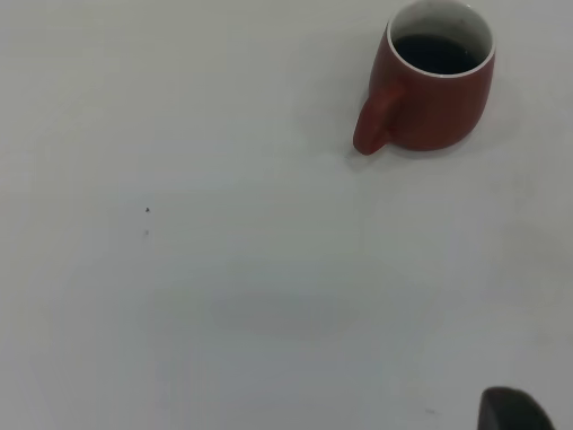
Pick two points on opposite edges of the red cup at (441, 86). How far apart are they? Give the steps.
Actual span ≈ 9.1 cm
Edge pixels: (374, 67), (487, 99)
Span in the image = √((487 - 374)² + (99 - 67)²) = 117 px
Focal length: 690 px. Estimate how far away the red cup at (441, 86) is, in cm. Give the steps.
Depth = focal length × actual span / span in the image = 690 × 9.1 / 117 = 53.7 cm
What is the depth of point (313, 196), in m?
0.555
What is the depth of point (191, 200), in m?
0.555
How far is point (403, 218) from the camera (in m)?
0.545
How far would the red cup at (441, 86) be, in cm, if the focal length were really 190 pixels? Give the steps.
Depth = focal length × actual span / span in the image = 190 × 9.1 / 117 = 14.8 cm
